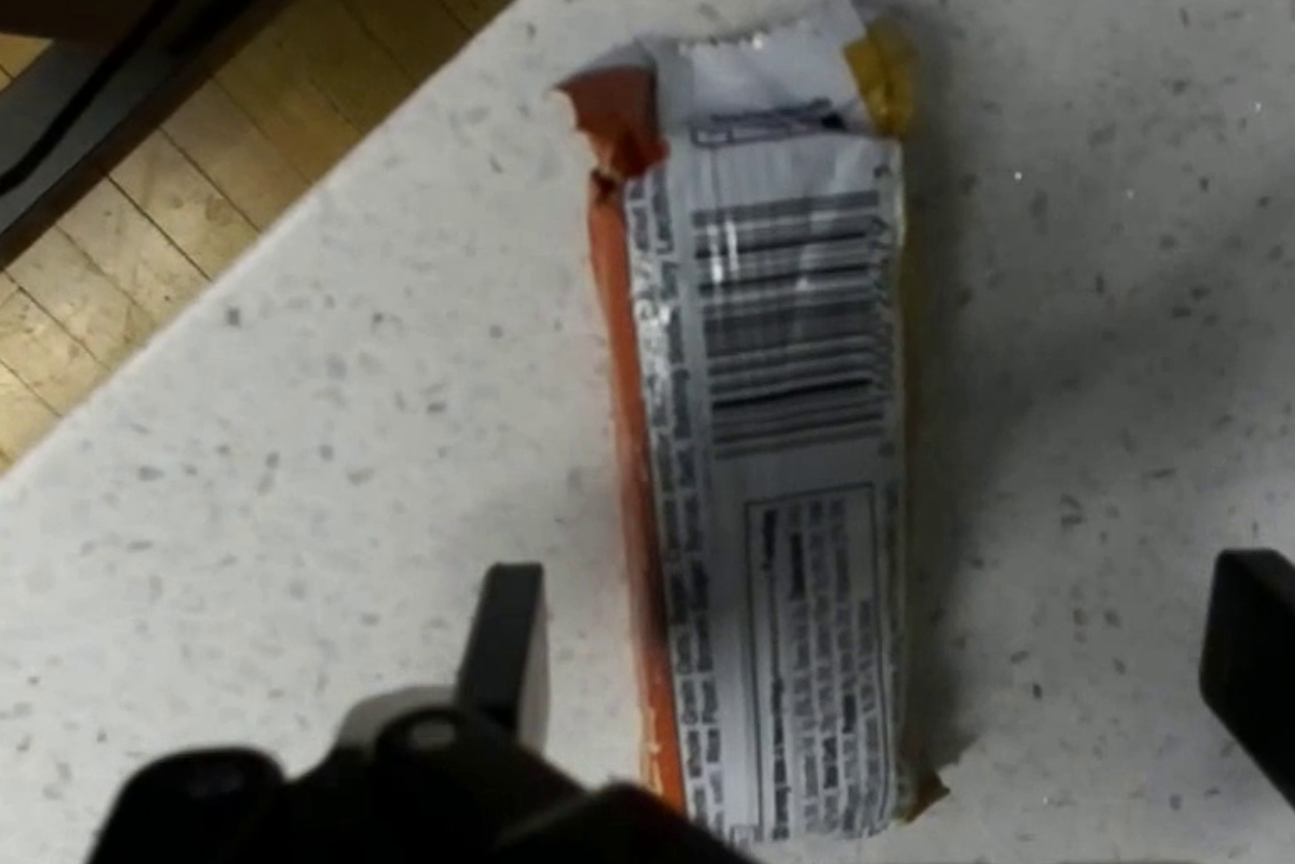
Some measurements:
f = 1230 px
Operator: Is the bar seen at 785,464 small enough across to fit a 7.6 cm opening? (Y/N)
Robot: Y
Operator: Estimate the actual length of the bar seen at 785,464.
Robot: 11.3 cm
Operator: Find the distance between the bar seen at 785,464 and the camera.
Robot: 15.9 cm
